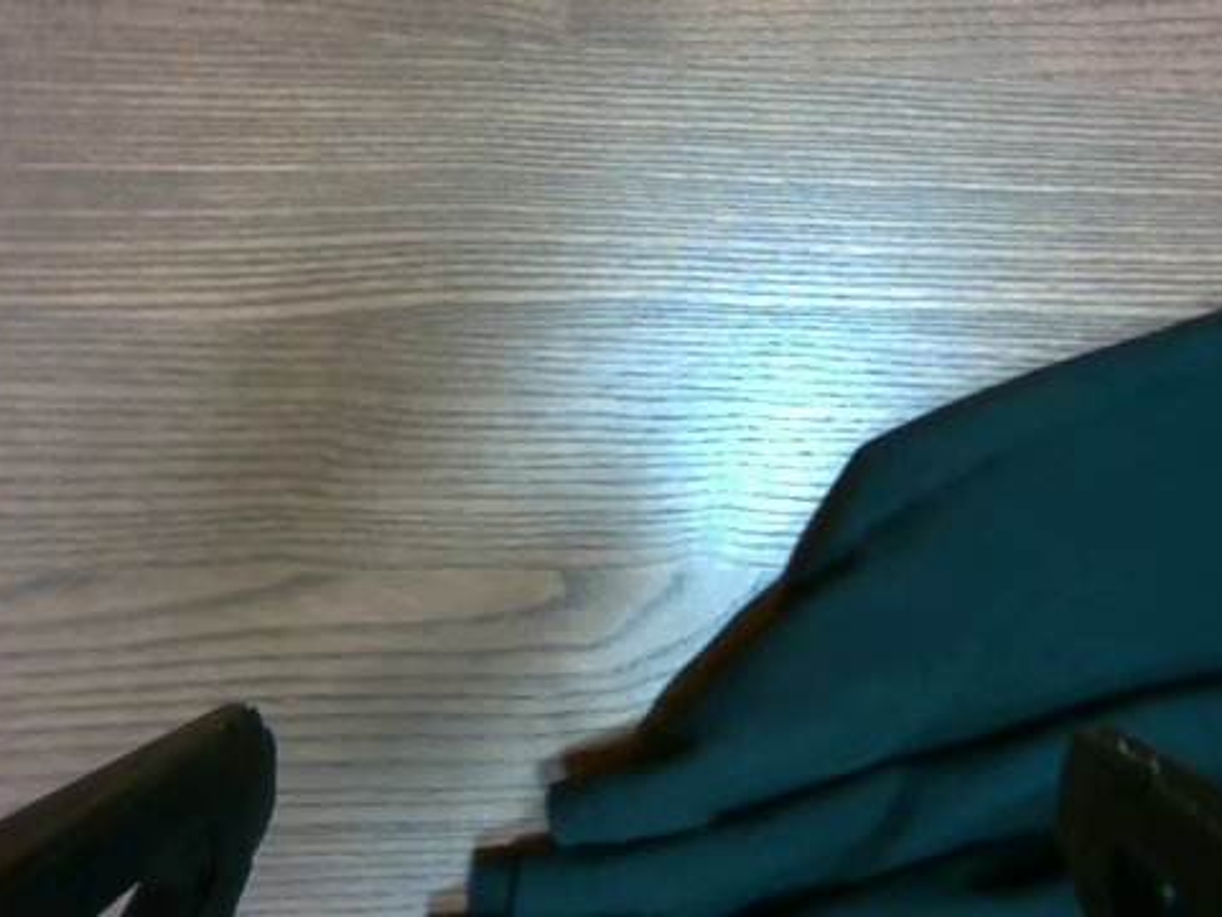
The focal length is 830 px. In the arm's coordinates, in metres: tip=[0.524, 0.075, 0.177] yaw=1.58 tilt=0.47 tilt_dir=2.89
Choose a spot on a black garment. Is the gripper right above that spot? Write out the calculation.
Black garment: at (1151, 546)
Where the gripper would land: (596, 561)
Error right in the image ~ 0.200 m
Error up in the image ~ 0.003 m
Image right, in the arm's axes = (cos(yaw), sin(yaw)) = (cos(1.58), sin(1.58)) = (-0.009, 1.000)
Image up, in the arm's axes = (-sin(yaw), cos(yaw)) = (-1.000, -0.009)
Move = error right * image right + error up * image up = 0.200 * (-0.009, 1.000) + 0.003 * (-1.000, -0.009) = (-0.005, 0.200) m
New position = tip + move = (0.524, 0.075) + (-0.005, 0.200) = (0.519, 0.275) m
Distance to move = sqrt((-0.005)**2 + 0.200**2) = 0.200 m
Lined up (within 0.02 m)? 0.200 >= 0.02, so no
